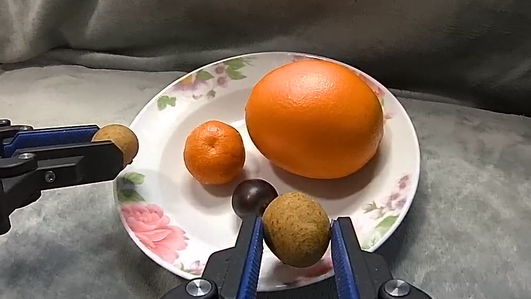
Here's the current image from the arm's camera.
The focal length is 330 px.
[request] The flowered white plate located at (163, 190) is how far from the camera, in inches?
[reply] 7.2 in
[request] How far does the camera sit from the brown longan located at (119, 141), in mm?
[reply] 145 mm
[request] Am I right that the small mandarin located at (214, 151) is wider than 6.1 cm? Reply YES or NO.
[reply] NO
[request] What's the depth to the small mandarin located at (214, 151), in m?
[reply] 0.179 m
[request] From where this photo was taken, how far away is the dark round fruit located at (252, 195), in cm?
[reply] 16.8 cm
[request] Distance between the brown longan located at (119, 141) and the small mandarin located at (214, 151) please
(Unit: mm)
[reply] 54 mm
